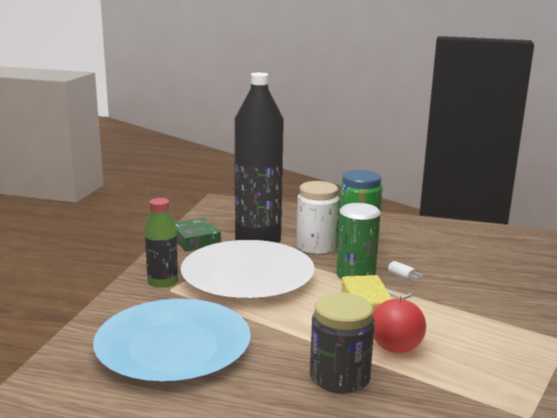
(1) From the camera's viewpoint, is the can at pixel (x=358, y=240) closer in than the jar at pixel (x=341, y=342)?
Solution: nope
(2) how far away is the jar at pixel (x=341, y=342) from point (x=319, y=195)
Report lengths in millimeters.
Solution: 418
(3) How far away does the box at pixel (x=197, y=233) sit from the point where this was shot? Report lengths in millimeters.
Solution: 1243
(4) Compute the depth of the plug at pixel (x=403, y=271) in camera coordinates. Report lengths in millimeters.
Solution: 1138
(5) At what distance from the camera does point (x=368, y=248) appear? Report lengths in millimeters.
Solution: 1099
